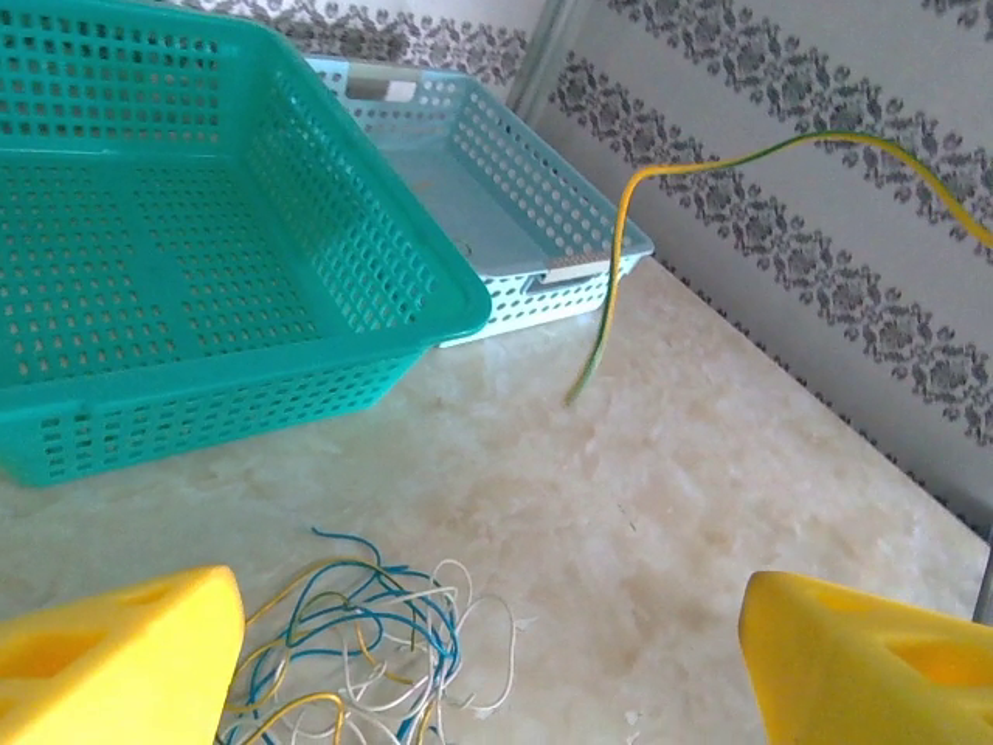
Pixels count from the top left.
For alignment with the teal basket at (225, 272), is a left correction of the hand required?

yes

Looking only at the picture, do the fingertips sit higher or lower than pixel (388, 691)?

higher

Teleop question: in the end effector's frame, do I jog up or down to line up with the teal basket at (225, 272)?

down

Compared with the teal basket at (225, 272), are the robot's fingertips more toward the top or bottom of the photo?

bottom

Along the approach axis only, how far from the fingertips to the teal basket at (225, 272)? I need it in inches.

roughly 13.3 in

